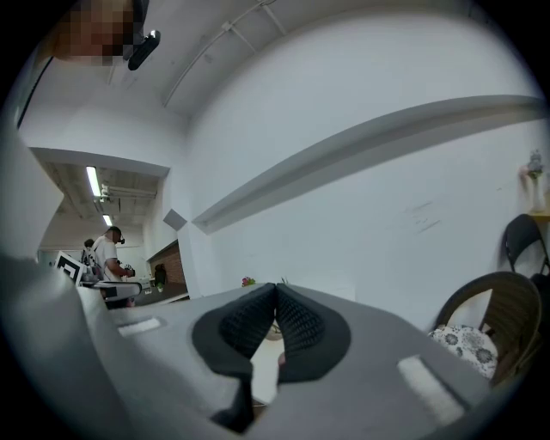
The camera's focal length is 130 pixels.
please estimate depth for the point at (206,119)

46.4 inches

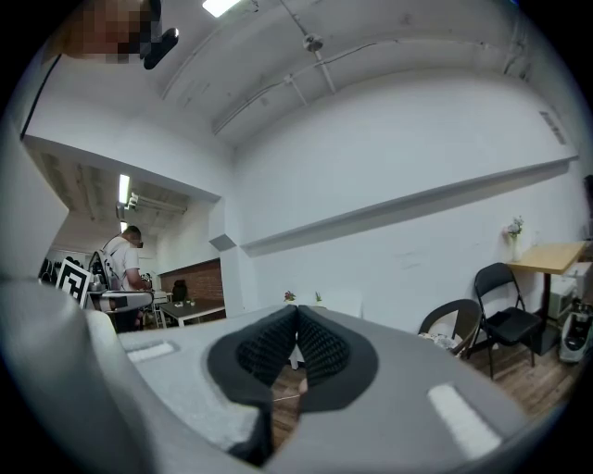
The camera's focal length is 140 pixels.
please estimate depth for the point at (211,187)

63.3 inches

